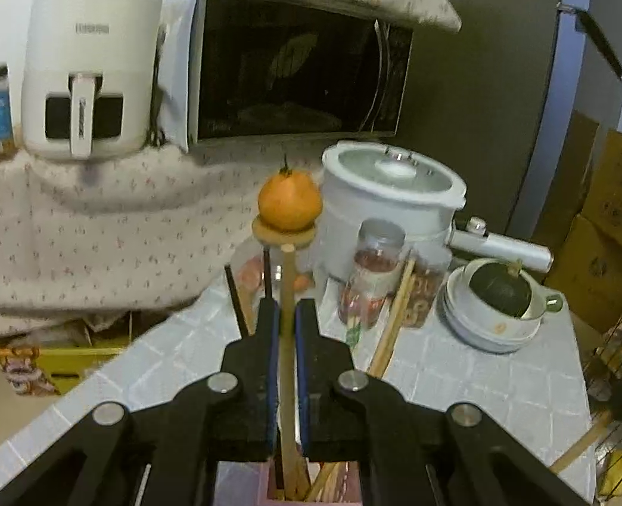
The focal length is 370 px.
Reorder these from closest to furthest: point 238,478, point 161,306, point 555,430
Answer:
point 238,478 → point 555,430 → point 161,306

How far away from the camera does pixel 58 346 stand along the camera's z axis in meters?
0.51

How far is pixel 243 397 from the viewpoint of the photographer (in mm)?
76

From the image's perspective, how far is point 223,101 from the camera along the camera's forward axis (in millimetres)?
512

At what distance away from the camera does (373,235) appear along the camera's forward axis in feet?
1.43

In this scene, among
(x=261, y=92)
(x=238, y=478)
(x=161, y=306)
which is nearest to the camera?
(x=238, y=478)

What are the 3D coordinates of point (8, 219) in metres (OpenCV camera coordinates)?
(-0.473, -0.041, 0.430)

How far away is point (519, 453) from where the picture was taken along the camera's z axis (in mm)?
52

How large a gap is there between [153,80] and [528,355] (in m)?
0.78

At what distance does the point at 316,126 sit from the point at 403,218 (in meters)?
0.27

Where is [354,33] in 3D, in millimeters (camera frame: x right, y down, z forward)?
(84, -387, 566)

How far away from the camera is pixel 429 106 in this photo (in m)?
0.85

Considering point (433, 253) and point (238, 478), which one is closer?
point (238, 478)

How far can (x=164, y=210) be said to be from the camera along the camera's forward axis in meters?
0.59

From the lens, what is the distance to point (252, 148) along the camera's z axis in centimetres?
63.0

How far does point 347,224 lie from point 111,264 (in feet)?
1.32

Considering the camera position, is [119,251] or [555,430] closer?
[555,430]

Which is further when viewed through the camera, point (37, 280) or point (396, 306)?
point (37, 280)

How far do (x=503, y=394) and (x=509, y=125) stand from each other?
22.51 inches

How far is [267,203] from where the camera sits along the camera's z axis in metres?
0.43

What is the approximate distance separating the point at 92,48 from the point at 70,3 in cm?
8.3

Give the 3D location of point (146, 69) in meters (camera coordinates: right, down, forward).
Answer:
(-0.267, -0.296, 0.500)

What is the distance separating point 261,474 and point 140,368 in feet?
0.75
